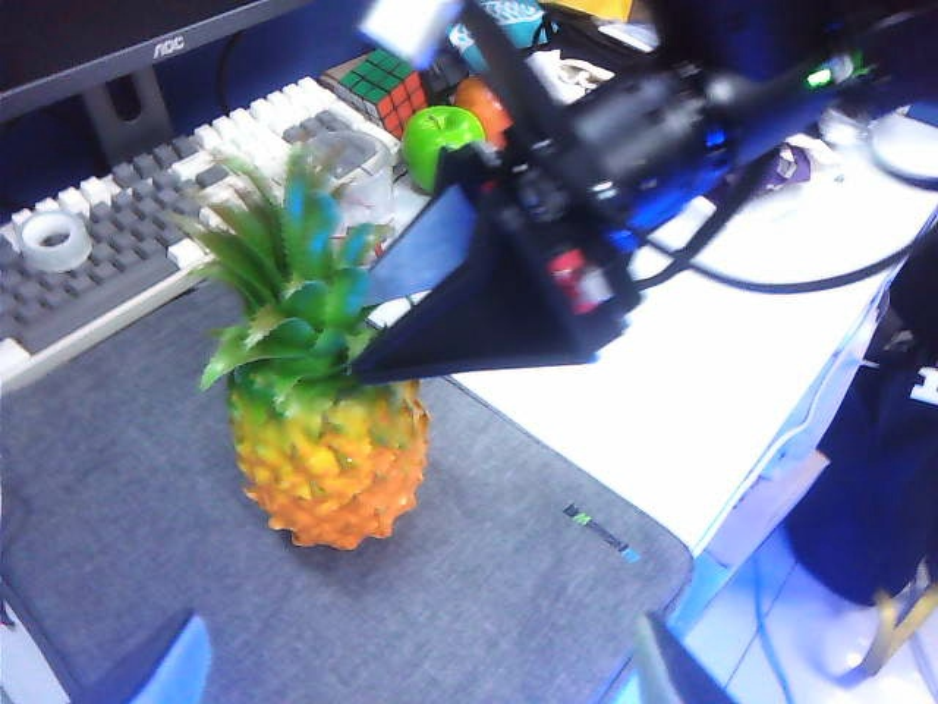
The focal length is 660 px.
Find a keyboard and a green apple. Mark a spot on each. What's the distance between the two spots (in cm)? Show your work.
Keyboard: pixel (141, 263), depth ≈ 51.2 cm
Green apple: pixel (437, 128), depth ≈ 60.9 cm
Difference in the image plane ≈ 25.9 cm
Depth difference = 60.9 - 51.2 = 9.7 cm
Distance = √(difference in the image plane² + depth difference²) = √(25.9² + 9.7²) = 27.7 cm
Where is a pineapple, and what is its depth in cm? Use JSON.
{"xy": [330, 448], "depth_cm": 30.5}
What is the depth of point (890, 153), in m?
0.718
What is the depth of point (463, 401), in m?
0.459
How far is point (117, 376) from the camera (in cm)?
45.9
